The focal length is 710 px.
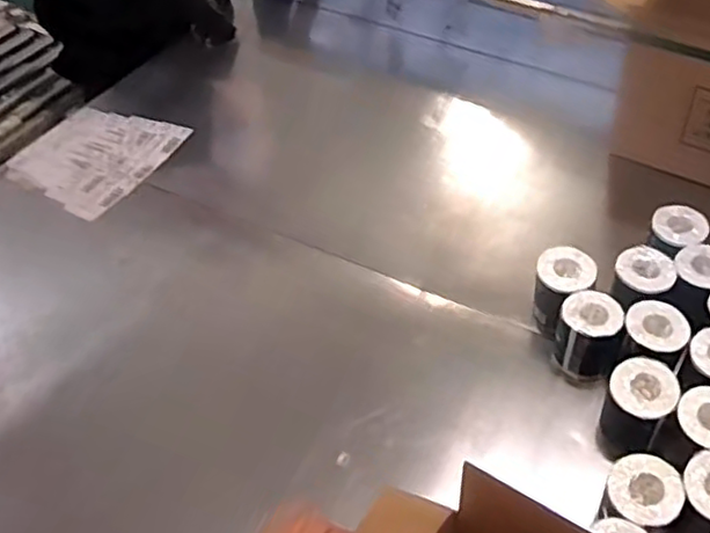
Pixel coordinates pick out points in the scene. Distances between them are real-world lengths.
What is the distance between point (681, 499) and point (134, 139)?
1222 mm

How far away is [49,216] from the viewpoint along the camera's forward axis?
1.407 m

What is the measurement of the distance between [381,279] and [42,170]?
2.388ft

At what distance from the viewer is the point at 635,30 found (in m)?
1.147

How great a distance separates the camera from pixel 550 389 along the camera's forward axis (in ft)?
3.519

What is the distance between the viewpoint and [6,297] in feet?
4.323

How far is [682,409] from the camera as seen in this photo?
0.897m

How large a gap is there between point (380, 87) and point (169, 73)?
545mm

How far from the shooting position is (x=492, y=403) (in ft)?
3.527

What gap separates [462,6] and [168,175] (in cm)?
85.4

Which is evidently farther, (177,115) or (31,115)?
(31,115)

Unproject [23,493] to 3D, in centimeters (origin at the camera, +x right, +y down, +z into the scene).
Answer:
(-45.3, 31.6, 108.6)

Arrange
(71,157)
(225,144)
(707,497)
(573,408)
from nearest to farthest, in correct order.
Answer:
(707,497) → (573,408) → (71,157) → (225,144)

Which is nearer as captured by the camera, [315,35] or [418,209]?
[418,209]

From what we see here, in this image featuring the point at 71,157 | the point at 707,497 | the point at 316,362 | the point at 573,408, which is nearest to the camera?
the point at 707,497

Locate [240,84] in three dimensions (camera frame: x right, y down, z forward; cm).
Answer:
(-30.1, -50.0, 201.7)

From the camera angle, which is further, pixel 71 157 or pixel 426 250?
pixel 71 157

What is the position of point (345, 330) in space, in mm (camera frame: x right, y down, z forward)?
(-10, 104, 1167)

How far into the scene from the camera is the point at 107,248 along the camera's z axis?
53.61 inches

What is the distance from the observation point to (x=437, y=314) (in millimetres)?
1154

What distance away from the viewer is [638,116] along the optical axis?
1.252 meters

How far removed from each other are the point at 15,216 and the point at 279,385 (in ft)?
2.028

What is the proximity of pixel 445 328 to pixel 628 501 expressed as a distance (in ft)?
1.321
